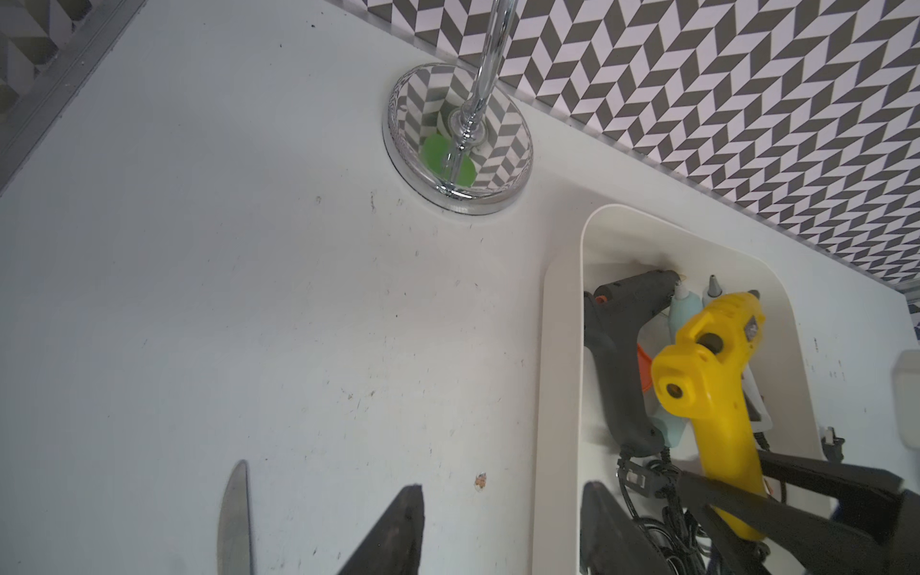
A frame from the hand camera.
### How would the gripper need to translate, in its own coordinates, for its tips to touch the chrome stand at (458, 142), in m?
left 0.013 m, up 0.071 m, forward 0.280 m

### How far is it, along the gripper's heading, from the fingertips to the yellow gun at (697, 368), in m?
approximately 0.080 m

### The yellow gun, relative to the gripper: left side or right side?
right

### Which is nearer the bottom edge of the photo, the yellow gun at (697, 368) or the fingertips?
the fingertips

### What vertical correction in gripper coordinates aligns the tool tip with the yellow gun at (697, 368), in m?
down 0.026 m

